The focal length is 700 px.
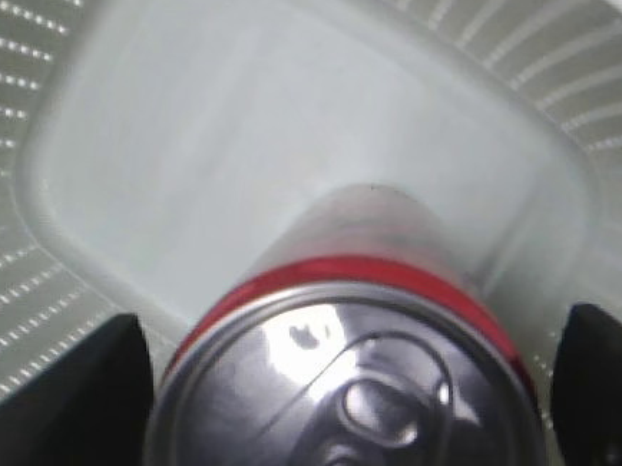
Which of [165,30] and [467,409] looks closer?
[467,409]

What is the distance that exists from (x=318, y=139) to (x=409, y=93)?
0.107ft

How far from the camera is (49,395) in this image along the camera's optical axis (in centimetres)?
9.5

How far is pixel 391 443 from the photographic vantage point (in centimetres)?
8.8

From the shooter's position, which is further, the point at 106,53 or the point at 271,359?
the point at 106,53

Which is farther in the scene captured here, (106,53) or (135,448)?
(106,53)

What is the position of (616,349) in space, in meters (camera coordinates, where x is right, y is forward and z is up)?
(0.043, 0.098, -0.017)

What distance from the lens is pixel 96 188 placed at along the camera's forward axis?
0.792 ft

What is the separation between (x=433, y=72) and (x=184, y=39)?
3.16 inches

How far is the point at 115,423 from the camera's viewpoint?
10.7 centimetres

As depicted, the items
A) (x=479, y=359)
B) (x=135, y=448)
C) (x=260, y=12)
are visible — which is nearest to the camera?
(x=479, y=359)

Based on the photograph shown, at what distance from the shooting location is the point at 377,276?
0.090 m

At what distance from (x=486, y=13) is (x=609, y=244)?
7.9 centimetres

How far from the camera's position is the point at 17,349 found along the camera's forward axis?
0.207 meters

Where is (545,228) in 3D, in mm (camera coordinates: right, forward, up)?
(75, 222, 1)

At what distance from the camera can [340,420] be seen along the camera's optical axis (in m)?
0.088

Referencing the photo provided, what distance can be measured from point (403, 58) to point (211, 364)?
0.504 ft

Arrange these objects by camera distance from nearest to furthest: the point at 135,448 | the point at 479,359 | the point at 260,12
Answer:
1. the point at 479,359
2. the point at 135,448
3. the point at 260,12

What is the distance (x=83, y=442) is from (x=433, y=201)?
0.496 ft

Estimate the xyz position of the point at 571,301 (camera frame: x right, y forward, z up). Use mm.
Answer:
(83, 220, -22)

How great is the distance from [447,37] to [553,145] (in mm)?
48

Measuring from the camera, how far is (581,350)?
0.105 metres

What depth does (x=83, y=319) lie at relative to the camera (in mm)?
233
